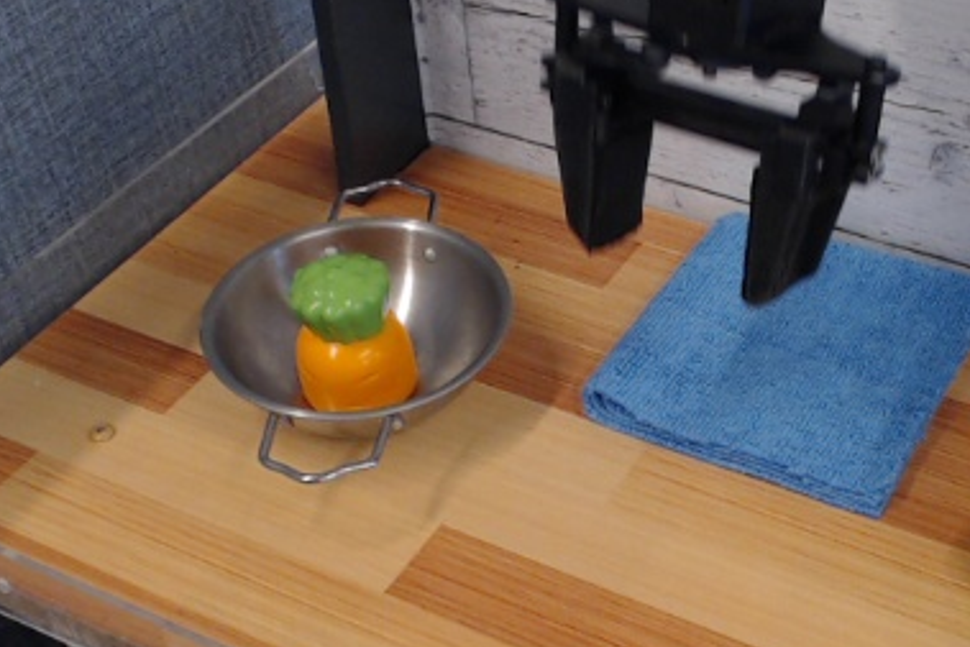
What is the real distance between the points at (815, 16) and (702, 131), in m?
0.044
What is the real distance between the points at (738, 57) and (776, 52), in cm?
1.0
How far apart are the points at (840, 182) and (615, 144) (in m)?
0.069
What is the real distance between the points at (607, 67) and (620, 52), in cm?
0.6
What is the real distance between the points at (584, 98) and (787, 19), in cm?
5.7
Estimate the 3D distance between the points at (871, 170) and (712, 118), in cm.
4.5
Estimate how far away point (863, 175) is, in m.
0.388
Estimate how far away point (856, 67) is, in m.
0.379
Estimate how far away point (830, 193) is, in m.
0.399
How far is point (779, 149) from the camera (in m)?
0.386
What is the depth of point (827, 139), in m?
0.387
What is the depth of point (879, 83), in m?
0.376
